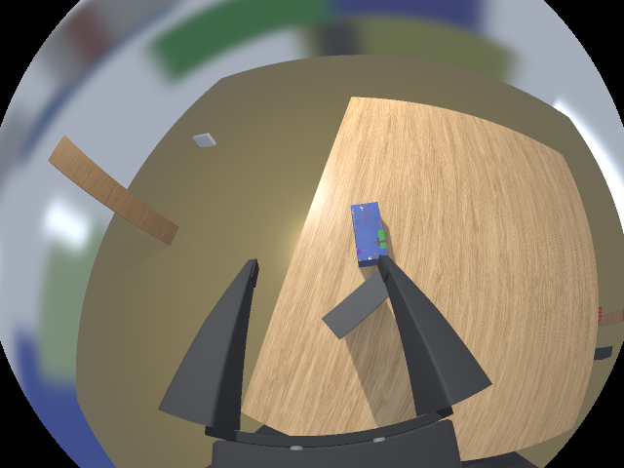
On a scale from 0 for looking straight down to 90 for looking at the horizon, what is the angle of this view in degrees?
28°
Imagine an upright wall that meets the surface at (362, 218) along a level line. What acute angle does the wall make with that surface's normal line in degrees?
0°
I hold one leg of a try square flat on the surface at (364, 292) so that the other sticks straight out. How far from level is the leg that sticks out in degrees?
90°
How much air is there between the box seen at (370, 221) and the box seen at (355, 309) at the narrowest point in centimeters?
5cm
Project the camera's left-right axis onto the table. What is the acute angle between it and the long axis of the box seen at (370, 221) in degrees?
88°
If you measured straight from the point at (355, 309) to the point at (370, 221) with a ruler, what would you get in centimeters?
23cm
